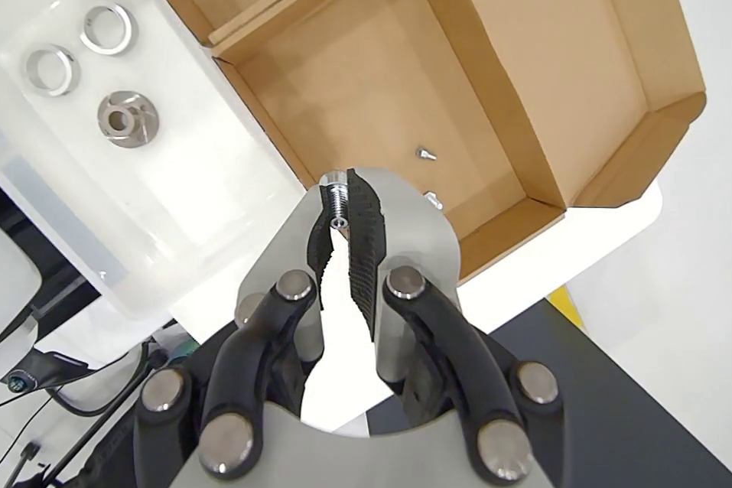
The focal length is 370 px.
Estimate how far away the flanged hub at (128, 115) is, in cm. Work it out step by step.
True size ~ 5.5 cm
Edge pixels: (128, 91), (128, 148)
Size in the image = 148 - 91 = 57 px
Depth = focal length * true size / size in the image = 370 * 5.5 / 57 = 35.7 cm
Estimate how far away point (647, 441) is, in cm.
75.3
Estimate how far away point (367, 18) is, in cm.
37.1
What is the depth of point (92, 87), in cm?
35.4
